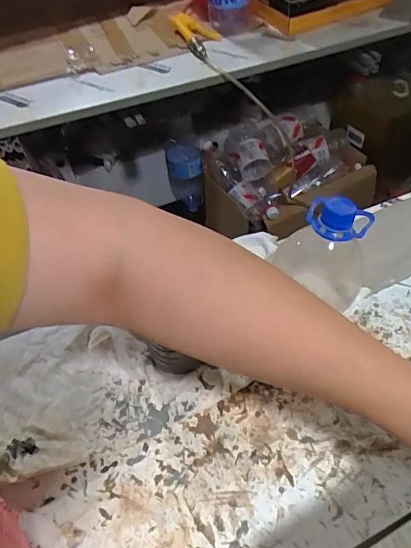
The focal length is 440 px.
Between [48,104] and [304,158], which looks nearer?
[48,104]

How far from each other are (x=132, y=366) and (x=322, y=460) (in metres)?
0.205

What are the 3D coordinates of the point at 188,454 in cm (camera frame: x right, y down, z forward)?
(-1.5, 16.6, 39.1)

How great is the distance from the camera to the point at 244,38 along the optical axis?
3.472 ft

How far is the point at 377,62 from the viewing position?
3.569ft

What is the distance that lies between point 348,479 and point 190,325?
23.9 centimetres

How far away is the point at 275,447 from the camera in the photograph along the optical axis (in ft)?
1.276

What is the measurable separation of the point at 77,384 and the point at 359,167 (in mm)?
1161

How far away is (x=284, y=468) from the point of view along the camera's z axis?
376mm

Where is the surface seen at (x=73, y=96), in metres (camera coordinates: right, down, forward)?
(-0.289, -0.388, 0.990)

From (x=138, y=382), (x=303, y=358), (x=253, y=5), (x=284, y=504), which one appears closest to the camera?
(x=303, y=358)

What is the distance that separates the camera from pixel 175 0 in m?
1.343

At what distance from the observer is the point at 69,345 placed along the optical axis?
470 millimetres

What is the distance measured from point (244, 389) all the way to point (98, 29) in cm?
111.4

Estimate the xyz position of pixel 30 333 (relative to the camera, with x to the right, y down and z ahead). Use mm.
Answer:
(-204, 70, 510)

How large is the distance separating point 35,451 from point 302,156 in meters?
1.138

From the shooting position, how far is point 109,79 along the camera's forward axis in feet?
3.223

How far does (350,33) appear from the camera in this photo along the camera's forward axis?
1059mm

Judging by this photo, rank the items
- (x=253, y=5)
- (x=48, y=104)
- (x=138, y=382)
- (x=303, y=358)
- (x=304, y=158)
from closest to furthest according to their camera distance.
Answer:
(x=303, y=358)
(x=138, y=382)
(x=48, y=104)
(x=253, y=5)
(x=304, y=158)

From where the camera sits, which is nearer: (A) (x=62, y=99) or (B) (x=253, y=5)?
(A) (x=62, y=99)

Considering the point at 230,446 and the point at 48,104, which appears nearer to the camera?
the point at 230,446

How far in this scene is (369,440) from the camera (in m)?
0.387

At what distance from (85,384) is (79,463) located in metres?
0.084
